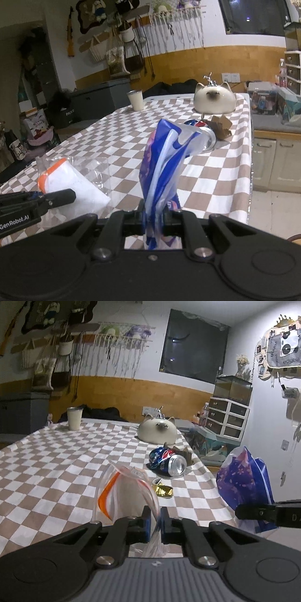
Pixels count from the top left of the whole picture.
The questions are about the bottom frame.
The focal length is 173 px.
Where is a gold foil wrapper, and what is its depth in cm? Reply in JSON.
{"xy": [163, 490], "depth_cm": 37.6}
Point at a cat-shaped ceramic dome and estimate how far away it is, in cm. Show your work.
Location: (157, 431)
Edges: (138, 427), (177, 435)
Apparent span = √((177 - 138)² + (435 - 427)²) = 40 px
Actual span ≈ 17.4 cm
Distance = focal length × actual span / apparent span = 173 × 17.4 / 40 = 75.3 cm
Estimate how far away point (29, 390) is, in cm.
135.7
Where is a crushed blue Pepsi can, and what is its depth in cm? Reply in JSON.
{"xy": [168, 461], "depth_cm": 44.9}
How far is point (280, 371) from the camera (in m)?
0.749
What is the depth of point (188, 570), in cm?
5.4
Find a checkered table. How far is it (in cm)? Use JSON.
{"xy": [40, 463], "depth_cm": 40.2}
